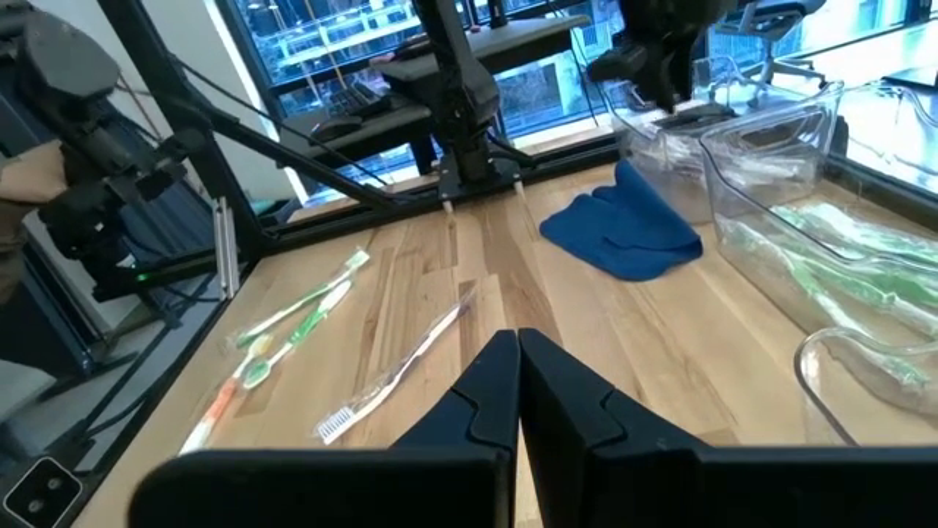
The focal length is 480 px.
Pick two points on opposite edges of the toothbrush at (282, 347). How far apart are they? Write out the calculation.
Physical size ≈ 16.9 cm
Endpoints: (243, 387), (349, 281)
Apparent size = √((349 - 243)² + (387 - 281)²) = 150 px
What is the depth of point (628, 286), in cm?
43.5
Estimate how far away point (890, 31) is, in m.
3.350
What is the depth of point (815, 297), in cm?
34.5
